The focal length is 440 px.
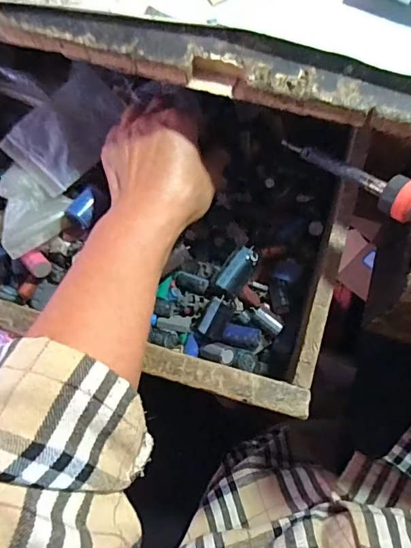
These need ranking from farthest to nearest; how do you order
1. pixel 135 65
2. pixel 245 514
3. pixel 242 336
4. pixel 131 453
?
pixel 245 514
pixel 242 336
pixel 135 65
pixel 131 453

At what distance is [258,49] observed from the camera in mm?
277

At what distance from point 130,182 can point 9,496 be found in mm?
204

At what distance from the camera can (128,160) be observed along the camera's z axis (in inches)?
12.72

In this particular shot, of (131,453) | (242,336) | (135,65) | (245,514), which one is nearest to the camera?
(131,453)

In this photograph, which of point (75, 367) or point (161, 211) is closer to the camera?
point (75, 367)

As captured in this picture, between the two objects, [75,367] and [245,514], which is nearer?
[75,367]

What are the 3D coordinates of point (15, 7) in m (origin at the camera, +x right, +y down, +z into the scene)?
(-0.125, -0.177, 0.297)

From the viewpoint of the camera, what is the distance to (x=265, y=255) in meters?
0.385

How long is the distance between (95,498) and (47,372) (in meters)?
0.074

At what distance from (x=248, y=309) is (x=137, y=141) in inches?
6.45

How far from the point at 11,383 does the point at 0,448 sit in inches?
1.23

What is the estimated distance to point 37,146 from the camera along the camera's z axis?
37.4cm

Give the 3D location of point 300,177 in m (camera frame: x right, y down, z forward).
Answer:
(0.088, -0.088, 0.391)

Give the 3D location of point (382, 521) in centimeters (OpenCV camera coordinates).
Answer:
(11.9, 16.5, 28.6)

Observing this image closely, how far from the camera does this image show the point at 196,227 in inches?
15.65

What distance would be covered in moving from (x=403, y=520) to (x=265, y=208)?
0.858 ft

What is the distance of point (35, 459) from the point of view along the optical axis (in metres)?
0.215

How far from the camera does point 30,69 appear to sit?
419 mm

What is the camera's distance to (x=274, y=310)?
1.216ft

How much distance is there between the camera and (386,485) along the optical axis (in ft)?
1.189

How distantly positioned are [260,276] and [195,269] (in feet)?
0.192
